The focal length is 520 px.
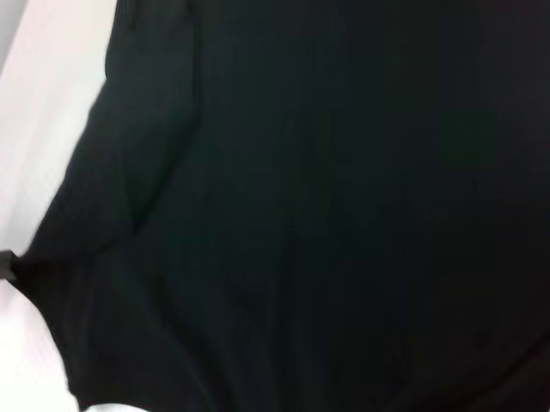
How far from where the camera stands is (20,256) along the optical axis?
1.759ft

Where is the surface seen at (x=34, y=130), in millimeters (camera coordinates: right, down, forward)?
(-275, -86, 590)

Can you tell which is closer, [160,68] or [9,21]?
[160,68]

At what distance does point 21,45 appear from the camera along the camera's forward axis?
71.2cm

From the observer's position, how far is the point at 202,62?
409mm

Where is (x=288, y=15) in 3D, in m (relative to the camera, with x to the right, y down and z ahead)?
(0.005, -0.128, 0.351)

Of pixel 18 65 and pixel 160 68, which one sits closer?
pixel 160 68

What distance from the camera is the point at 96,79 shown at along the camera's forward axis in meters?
0.52

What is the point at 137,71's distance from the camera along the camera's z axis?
18.56 inches

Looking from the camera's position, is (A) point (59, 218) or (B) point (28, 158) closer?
(A) point (59, 218)

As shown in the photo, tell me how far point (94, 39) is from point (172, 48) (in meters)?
0.15

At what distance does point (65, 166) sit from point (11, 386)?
0.21 meters

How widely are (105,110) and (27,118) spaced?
185 mm

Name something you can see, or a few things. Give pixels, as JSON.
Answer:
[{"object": "shirt", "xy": [326, 207]}]

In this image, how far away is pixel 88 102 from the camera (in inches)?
20.33

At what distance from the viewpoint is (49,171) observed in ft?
1.75

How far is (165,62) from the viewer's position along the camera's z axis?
0.45 metres

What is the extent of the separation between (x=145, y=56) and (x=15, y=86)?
1.000 ft
